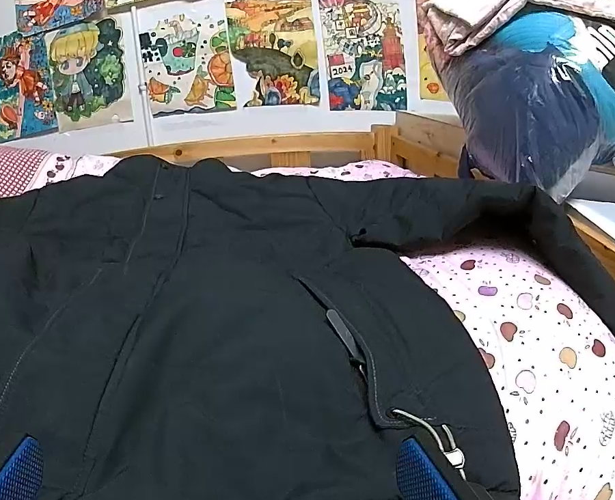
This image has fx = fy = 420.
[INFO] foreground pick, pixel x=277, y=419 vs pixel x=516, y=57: pixel x=277, y=419
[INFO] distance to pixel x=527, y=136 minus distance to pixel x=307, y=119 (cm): -75.1
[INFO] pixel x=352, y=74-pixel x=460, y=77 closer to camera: pixel x=460, y=77
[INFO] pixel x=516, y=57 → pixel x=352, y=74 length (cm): 78.4
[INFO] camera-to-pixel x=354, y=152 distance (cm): 127.1
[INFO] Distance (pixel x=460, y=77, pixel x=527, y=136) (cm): 17.2
